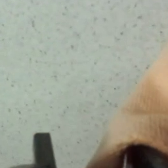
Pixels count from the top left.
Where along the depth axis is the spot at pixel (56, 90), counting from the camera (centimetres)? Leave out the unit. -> 28.5
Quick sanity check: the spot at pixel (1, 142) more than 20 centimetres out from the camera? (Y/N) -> Y
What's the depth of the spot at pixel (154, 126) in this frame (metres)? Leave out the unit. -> 0.167
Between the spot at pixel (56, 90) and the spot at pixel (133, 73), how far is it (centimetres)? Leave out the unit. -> 6.0
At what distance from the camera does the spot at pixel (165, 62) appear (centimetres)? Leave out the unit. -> 19.5
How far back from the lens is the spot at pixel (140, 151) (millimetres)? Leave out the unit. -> 158
